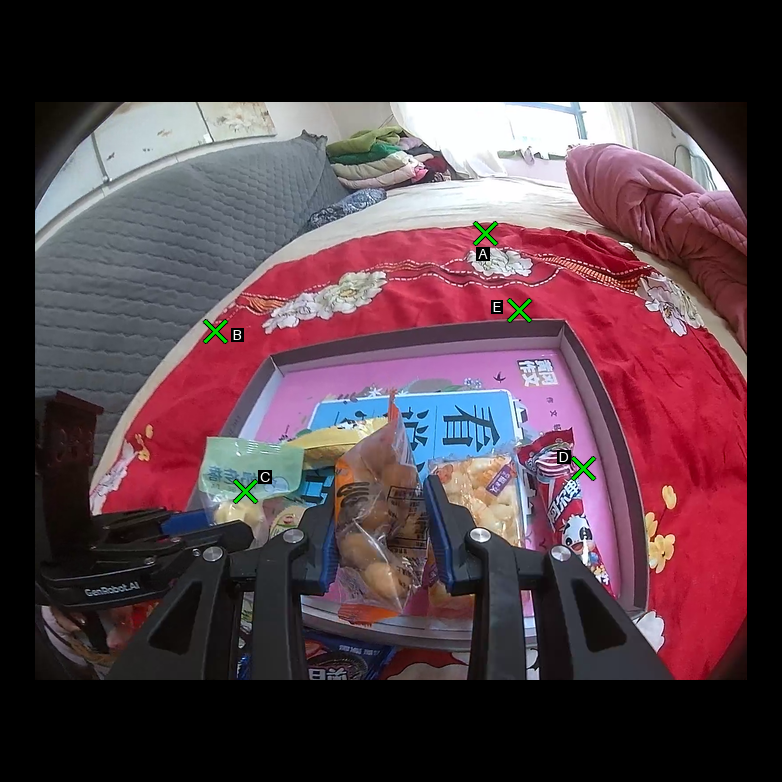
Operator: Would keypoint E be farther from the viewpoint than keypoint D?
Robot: yes
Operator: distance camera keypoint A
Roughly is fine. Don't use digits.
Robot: four hundred eight millimetres
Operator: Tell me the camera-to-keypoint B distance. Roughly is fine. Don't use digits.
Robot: four hundred thirty-six millimetres
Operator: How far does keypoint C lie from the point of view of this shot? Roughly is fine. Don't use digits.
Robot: one hundred sixty-three millimetres
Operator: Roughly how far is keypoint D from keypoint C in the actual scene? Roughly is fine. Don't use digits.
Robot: two hundred twenty-four millimetres
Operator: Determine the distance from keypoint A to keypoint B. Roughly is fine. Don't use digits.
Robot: five hundred forty-eight millimetres
